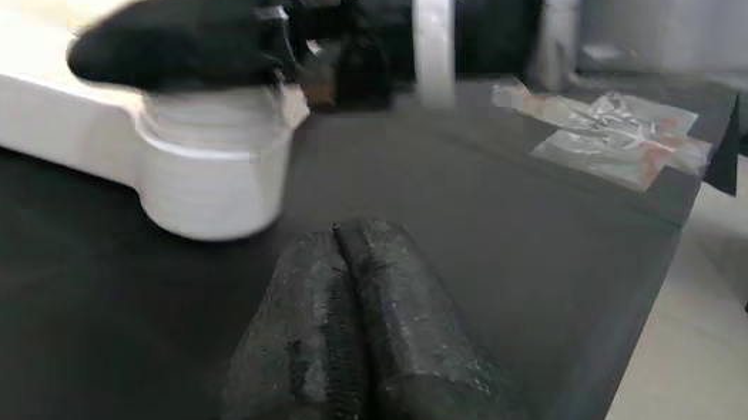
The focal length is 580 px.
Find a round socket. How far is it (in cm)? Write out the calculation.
Pixel: (214, 170)
Edges: (137, 165), (287, 165)
Apparent size = 287 - 137 = 150 px
Actual size ≈ 6.1 cm
Depth = focal length × actual size / apparent size = 580 × 6.1 / 150 = 23.6 cm
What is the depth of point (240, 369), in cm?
6.5
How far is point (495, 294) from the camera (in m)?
0.24
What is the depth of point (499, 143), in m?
0.37
